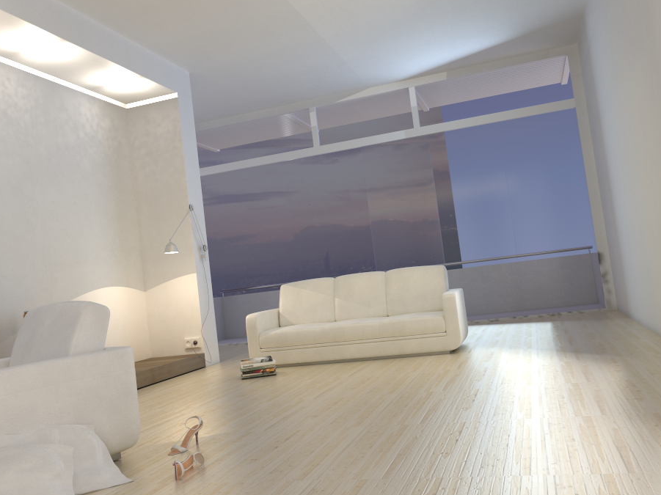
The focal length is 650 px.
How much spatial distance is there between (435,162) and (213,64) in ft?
11.3

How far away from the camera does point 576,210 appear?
876 cm

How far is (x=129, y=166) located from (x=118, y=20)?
6.32 feet

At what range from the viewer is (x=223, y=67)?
7957mm

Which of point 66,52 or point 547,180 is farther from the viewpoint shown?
point 547,180

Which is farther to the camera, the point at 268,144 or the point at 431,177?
the point at 268,144

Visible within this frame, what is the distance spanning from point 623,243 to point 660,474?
17.4 ft

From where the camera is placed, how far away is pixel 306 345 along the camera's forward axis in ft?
21.4

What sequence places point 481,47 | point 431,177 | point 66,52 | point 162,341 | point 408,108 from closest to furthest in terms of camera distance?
point 66,52 < point 162,341 < point 481,47 < point 431,177 < point 408,108

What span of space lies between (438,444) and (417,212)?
6.60m

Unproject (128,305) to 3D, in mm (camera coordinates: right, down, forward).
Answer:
(-2297, 659, 7376)

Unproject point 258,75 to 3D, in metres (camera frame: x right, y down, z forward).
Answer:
(-0.94, -2.25, 8.42)

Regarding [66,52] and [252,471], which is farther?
[66,52]

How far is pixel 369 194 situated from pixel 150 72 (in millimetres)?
3751

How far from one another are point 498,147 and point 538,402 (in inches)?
237

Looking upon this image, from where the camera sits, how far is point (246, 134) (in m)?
11.2

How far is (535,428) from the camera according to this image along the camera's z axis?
3074 mm

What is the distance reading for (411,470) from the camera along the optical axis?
8.67 ft

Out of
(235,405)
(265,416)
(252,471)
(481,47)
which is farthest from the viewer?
(481,47)

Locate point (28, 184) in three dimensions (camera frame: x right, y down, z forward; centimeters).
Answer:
(-286, -60, 610)

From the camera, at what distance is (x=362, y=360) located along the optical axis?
6.36 m

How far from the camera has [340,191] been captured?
50.5 ft

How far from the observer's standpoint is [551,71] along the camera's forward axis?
961 centimetres
